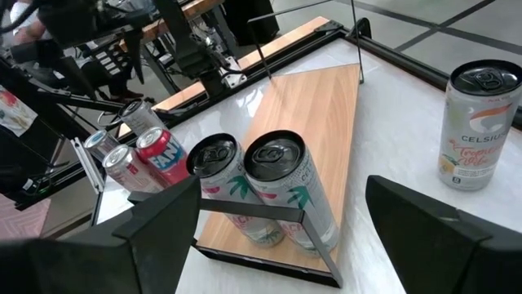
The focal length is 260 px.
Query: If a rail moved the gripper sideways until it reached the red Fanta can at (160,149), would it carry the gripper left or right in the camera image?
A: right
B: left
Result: B
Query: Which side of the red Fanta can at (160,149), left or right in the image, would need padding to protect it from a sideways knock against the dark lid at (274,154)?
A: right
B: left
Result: A
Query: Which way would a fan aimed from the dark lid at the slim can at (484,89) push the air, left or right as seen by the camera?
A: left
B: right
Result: B
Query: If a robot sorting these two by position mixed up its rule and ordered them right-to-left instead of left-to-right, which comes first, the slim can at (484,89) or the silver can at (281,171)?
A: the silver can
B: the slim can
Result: B
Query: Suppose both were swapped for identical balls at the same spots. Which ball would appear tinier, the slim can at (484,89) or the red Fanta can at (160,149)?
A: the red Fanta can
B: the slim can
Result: A
